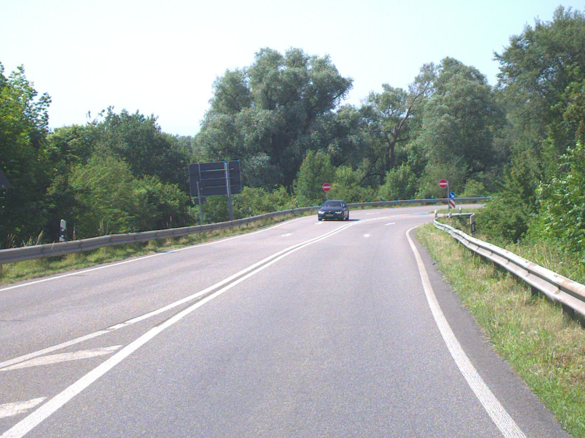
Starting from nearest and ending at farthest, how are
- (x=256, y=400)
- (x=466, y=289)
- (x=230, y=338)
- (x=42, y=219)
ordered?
(x=256, y=400)
(x=230, y=338)
(x=466, y=289)
(x=42, y=219)

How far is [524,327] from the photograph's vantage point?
17.0 meters

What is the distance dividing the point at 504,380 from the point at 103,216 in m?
46.4

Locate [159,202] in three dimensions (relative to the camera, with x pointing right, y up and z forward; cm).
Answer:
(-646, 80, 7048)

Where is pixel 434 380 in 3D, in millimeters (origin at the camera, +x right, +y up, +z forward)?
(1272, -1448, 12930)

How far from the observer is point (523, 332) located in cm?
1618

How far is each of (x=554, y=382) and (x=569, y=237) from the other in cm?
2941

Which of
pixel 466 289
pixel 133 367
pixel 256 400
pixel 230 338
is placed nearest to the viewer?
pixel 256 400

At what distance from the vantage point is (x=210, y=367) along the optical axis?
14.1m

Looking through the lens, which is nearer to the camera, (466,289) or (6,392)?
(6,392)

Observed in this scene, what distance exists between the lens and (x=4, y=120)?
47107 mm

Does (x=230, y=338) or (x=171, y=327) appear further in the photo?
(x=171, y=327)

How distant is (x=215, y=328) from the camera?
59.8 feet

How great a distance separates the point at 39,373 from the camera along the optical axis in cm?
1335

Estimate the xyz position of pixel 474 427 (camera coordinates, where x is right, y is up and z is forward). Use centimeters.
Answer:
(129, -147, 1020)

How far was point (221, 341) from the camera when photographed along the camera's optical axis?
652 inches

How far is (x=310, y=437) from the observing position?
9703mm

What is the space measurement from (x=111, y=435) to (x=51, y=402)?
182cm

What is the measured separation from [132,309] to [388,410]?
11.1 meters

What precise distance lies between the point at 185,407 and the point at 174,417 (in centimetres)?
57

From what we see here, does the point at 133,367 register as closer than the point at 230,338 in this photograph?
Yes

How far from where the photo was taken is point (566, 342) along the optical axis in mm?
15415

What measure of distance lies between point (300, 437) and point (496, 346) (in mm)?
6631
